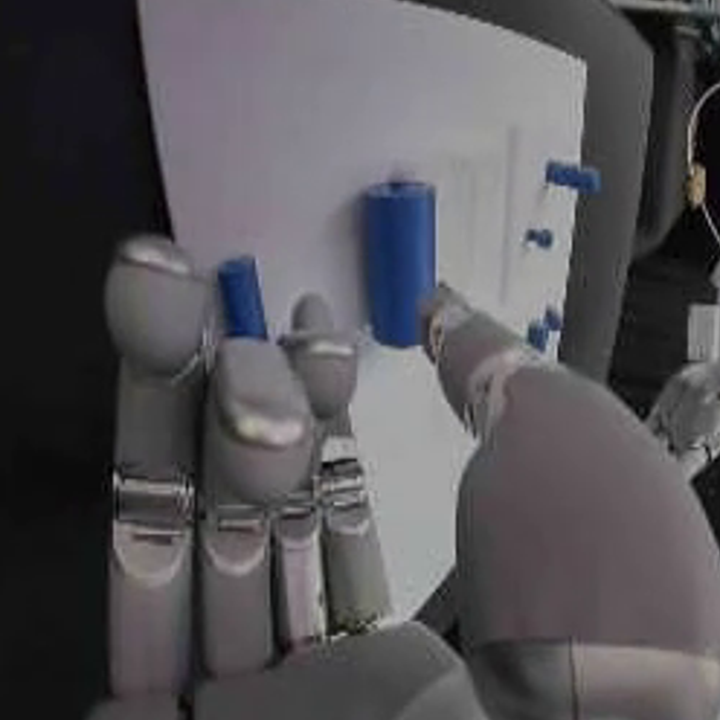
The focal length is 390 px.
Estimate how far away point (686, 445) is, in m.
0.368
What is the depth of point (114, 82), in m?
0.085
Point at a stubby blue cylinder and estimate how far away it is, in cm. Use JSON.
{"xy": [402, 216], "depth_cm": 14.8}
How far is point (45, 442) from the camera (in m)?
0.101
